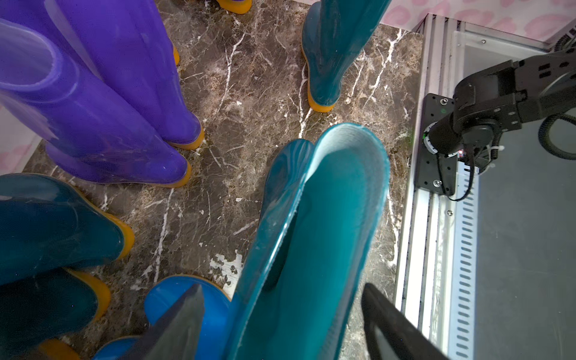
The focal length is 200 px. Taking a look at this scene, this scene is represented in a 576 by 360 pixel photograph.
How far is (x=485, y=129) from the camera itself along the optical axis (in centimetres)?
27.7

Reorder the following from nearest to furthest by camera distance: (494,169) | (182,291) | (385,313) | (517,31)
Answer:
(385,313), (182,291), (494,169), (517,31)

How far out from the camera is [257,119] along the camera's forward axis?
412mm

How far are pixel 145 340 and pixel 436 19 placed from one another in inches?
28.62

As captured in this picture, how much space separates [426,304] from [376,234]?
4.97 inches

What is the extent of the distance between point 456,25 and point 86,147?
74.7cm

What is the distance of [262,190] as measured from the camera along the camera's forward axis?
1.236 feet

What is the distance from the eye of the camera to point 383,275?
345mm

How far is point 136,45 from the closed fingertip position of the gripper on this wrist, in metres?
0.25

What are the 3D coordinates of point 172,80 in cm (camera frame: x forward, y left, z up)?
(25.7, 13.9, 11.9)

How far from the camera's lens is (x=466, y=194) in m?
0.34

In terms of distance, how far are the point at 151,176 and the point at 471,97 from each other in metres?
0.49

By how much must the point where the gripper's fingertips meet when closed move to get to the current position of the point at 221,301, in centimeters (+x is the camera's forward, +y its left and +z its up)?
(20.6, 9.0, -12.1)

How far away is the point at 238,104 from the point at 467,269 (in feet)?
1.68

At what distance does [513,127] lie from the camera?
10.67 inches

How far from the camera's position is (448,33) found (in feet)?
1.57

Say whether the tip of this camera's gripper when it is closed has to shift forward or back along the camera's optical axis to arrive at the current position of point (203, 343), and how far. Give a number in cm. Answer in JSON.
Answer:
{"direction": "forward", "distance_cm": 15.7}

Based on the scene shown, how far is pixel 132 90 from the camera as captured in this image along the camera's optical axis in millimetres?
234

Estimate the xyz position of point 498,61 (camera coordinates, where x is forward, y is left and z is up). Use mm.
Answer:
(462, -498, 252)

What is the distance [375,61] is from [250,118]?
30.9 centimetres

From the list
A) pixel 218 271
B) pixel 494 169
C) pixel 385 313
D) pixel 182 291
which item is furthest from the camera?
pixel 494 169

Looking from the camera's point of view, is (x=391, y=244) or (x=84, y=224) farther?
(x=391, y=244)

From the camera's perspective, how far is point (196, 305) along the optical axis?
8.6cm

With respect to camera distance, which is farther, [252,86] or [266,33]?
[266,33]

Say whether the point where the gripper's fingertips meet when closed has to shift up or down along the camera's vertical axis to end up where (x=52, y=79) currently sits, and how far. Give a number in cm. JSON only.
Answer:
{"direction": "up", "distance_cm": 10.5}

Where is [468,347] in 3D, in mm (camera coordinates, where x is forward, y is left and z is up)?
(321, -299, -251)

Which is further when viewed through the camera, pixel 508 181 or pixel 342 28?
pixel 508 181
